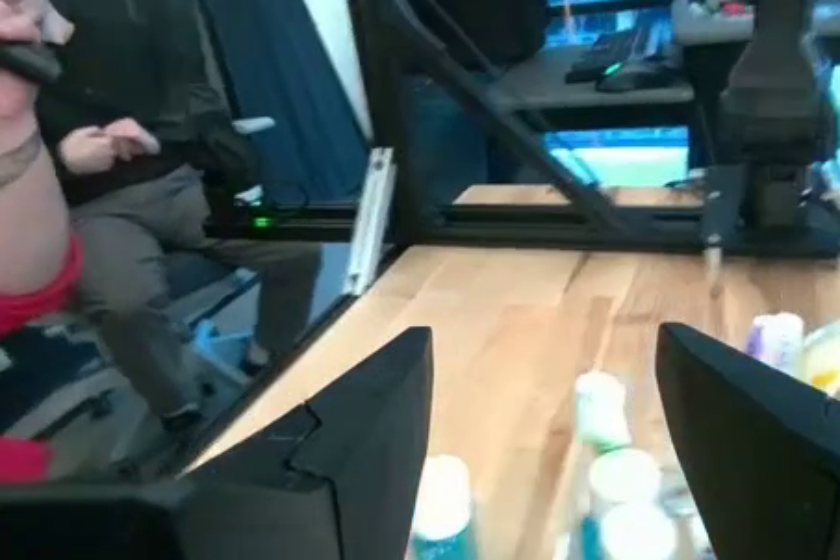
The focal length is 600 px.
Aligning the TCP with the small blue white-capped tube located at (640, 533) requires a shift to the right.
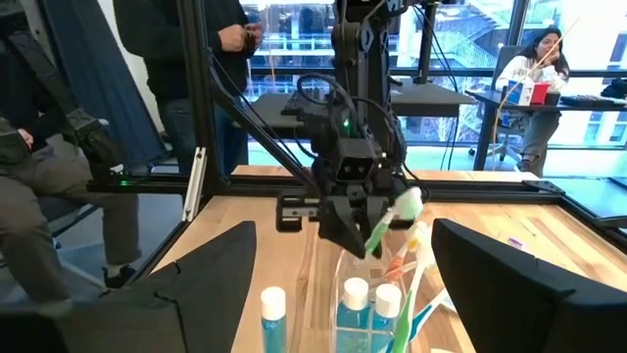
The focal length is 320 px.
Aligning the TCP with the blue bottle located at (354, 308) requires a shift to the right.
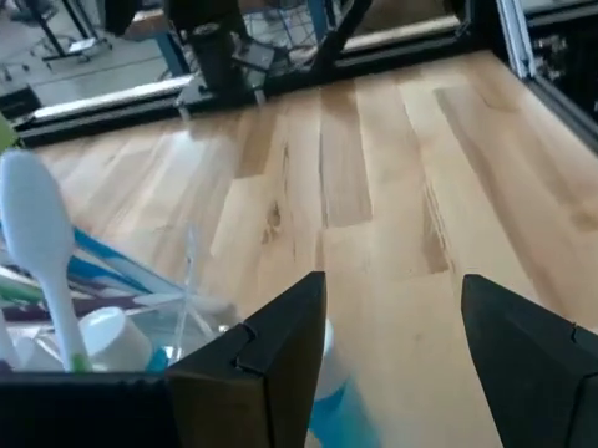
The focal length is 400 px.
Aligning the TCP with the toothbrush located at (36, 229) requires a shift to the left.
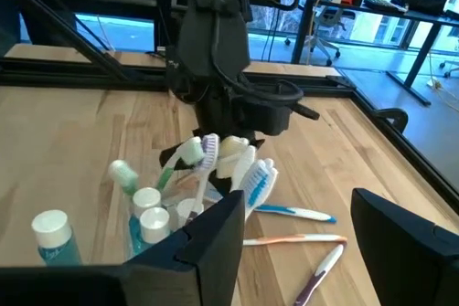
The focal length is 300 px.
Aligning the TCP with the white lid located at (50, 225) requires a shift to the left.
